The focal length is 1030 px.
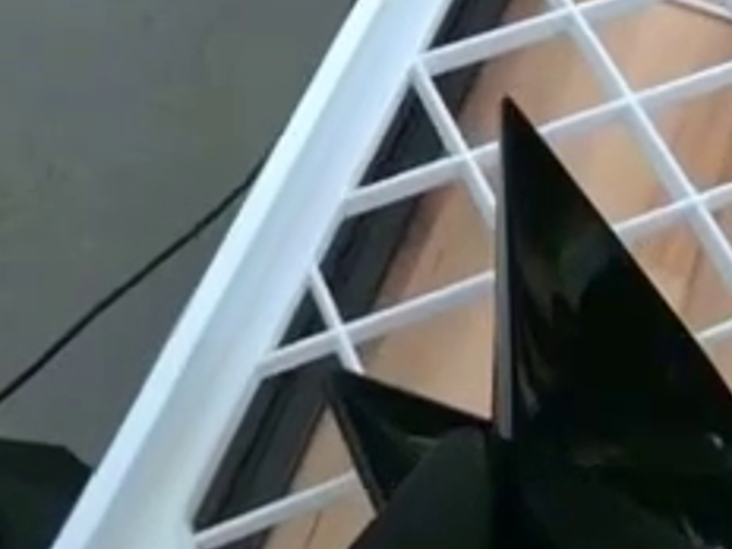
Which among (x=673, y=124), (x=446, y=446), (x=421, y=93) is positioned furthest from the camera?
(x=673, y=124)

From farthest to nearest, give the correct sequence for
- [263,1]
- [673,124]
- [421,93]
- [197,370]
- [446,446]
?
[263,1]
[673,124]
[421,93]
[197,370]
[446,446]

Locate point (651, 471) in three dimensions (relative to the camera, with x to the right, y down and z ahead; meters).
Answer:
(0.033, 0.022, 0.114)

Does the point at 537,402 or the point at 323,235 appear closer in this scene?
the point at 537,402

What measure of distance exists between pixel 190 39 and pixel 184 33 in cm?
1.5

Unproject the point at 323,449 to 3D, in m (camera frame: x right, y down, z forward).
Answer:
(-0.013, 0.054, 0.315)

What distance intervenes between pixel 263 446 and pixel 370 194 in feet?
0.47

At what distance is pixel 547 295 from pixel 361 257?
0.769 feet

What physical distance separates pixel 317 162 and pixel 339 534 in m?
0.15

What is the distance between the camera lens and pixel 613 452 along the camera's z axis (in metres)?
0.11

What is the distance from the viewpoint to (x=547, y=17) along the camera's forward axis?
0.21 meters

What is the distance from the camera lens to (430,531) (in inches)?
3.11

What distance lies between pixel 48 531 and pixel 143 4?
98.2 centimetres

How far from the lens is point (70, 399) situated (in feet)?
3.85

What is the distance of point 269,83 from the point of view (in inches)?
54.53

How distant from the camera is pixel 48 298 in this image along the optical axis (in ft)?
4.06

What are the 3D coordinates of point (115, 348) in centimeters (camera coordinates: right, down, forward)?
(-29.1, 8.8, 120.3)

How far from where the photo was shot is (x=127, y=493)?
15.8 cm

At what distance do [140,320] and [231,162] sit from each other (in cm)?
24.3

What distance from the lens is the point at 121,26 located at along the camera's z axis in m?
1.44

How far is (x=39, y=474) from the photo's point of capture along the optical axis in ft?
2.18

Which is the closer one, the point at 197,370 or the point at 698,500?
the point at 698,500
